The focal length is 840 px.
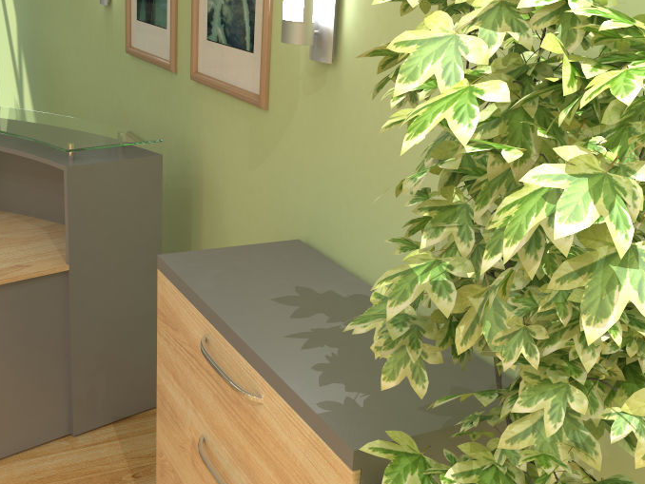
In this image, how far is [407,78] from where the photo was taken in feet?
3.37

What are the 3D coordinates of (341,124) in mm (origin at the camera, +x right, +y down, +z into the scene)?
(53, -337, 2398)

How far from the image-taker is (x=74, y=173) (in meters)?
2.97

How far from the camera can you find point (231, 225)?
319 cm

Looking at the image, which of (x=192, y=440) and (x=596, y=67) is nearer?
(x=596, y=67)

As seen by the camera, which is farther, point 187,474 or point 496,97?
point 187,474

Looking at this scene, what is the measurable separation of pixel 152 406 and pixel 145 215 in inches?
32.8

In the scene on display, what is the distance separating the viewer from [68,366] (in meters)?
3.20

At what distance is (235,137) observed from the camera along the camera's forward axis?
308 cm

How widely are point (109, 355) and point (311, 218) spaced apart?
1.16m

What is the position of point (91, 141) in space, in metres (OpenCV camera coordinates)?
(-0.85, -0.37, 3.08)

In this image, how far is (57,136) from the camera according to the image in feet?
10.3

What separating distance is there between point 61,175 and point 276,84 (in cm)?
117

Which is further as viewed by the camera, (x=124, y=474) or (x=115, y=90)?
(x=115, y=90)

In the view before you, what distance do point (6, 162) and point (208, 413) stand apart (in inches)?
73.9

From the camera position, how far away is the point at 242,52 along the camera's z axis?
2.95 m

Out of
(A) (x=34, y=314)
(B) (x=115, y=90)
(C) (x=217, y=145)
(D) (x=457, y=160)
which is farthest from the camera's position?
(B) (x=115, y=90)

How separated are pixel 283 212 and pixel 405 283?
5.48ft

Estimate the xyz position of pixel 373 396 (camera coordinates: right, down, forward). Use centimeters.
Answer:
(10, 31, 172)

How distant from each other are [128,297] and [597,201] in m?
2.66

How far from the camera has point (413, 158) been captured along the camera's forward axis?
2.10 meters

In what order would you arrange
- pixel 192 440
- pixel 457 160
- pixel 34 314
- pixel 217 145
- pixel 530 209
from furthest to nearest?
pixel 217 145
pixel 34 314
pixel 192 440
pixel 457 160
pixel 530 209

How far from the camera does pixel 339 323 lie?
6.75ft
